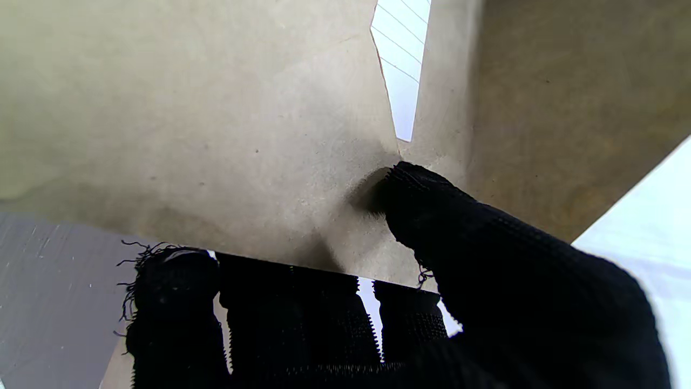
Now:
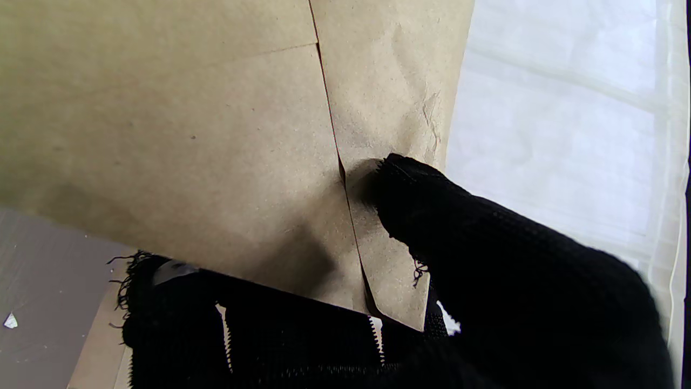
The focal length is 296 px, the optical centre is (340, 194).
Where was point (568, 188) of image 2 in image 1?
[634, 206]
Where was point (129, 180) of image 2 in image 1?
moved
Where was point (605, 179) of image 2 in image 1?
[680, 193]
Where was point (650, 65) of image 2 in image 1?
out of view
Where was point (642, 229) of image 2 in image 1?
out of view
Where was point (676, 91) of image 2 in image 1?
out of view
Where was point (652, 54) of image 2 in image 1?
out of view
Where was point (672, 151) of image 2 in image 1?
out of view
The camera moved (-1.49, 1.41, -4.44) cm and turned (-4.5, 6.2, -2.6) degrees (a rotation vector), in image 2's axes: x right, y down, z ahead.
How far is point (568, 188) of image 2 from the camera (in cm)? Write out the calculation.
Match in image 1: (634, 206)
Lens distortion: small
Corrected for the turn = (634, 206) rotated by (4.5, -6.2, 2.6) degrees = (576, 194)
Parallax in x = 576 - 568 = 8 px, too small to triangulate
Estimated depth ~ 61.2 cm
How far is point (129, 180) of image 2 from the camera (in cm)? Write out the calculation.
Match in image 1: it moved, so can't triangulate
Estimated depth ~ 6.5 cm
